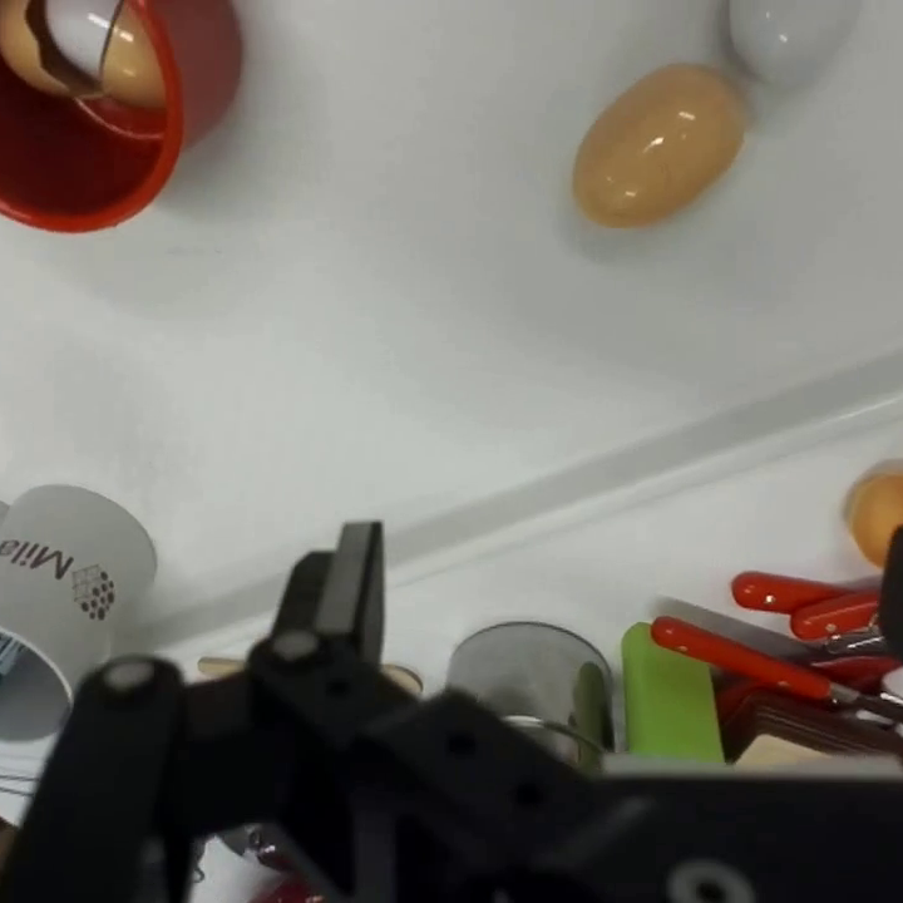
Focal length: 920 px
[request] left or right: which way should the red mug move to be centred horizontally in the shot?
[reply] right
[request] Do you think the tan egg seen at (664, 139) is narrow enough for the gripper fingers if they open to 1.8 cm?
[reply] no
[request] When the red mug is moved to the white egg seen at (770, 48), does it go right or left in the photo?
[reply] right
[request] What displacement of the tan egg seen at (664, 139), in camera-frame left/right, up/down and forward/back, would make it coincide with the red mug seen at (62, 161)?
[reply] 20.7 cm left, 0.2 cm down, 1.6 cm forward
